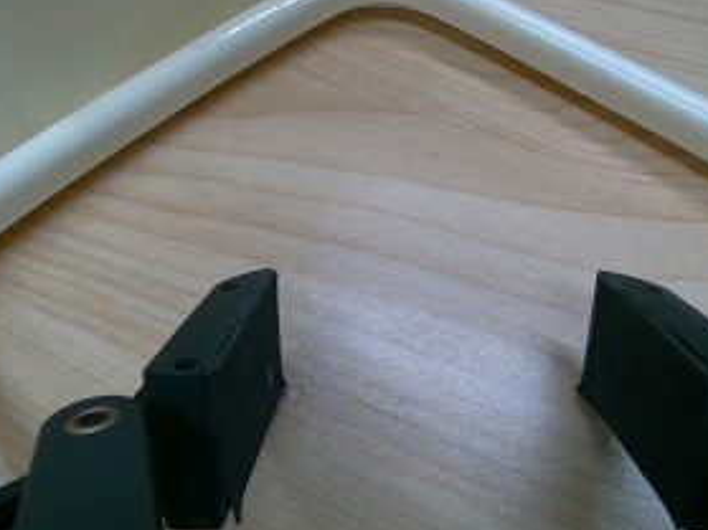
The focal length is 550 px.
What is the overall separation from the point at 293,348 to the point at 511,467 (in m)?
0.047

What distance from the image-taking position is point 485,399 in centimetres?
10.4

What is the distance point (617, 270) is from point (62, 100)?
13.0 centimetres

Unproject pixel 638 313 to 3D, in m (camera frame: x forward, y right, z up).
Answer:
(0.076, 0.041, -0.007)

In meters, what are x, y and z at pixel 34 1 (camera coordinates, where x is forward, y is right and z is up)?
(0.113, -0.063, 0.052)

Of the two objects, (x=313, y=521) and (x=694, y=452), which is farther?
(x=313, y=521)

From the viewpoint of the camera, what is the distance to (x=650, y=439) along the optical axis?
0.237ft

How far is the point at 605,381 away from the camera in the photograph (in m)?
0.083

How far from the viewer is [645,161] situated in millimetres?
132

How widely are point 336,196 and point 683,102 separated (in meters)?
0.085

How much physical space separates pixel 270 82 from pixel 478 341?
0.300ft

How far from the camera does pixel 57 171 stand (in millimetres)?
133

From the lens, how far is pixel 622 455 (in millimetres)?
97

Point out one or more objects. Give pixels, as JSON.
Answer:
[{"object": "hoop", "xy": [612, 90]}]

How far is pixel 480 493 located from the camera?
0.095 metres

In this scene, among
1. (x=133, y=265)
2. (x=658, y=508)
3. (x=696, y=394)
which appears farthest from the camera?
(x=133, y=265)

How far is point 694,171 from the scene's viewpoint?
0.427 ft

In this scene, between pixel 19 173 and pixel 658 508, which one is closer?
pixel 658 508
